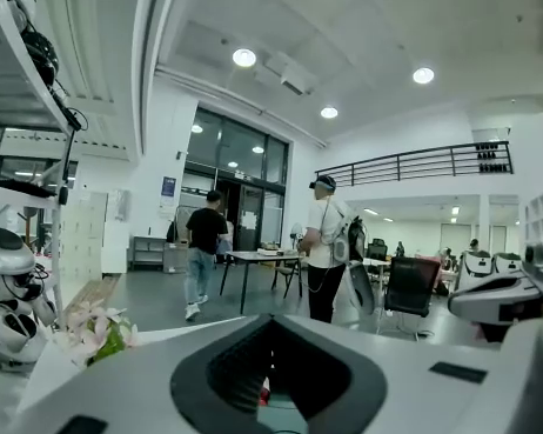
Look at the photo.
Operator: Which one is closer up, pixel (275, 84) or pixel (186, 318)?
Robot: pixel (186, 318)
Operator: Tell me whether pixel (175, 334) is closer to the camera than pixel (391, 271).
Robot: yes
Operator: Which one is more in the foreground, pixel (312, 225) or pixel (408, 115)?
Robot: pixel (312, 225)
Operator: Where along the depth axis is pixel (166, 234), counting from the camera? [m] Number only.
Robot: 3.76
Operator: how far apart pixel (175, 334) and pixel (312, 225)
[m] Number only.
Robot: 1.25
